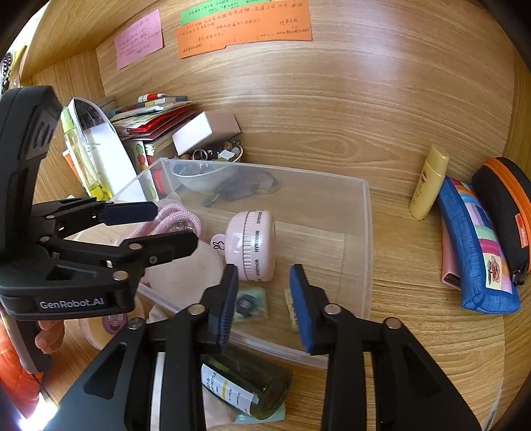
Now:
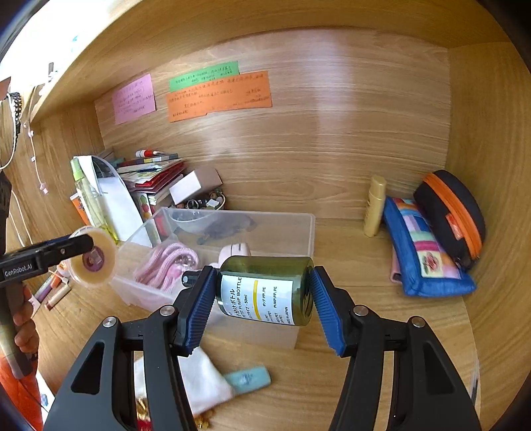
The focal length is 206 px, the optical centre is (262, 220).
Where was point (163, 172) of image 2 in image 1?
[165, 115]
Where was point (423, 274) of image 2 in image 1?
[487, 284]
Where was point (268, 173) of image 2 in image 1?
[301, 123]
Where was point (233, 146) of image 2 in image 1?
[258, 86]
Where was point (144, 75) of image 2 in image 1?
[152, 11]
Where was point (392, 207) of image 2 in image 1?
[450, 189]
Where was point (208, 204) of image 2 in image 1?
[220, 155]
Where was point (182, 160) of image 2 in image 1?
[192, 103]
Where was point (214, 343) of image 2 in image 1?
hidden
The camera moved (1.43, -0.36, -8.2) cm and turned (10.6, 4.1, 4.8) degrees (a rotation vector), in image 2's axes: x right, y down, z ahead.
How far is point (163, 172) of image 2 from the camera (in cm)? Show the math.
In image 1: (165, 115)
Lens distortion: too large to triangulate
Estimated depth: about 32.9 cm
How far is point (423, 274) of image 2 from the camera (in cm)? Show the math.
In image 1: (487, 284)
Lens distortion: too large to triangulate
Estimated depth: about 17.3 cm
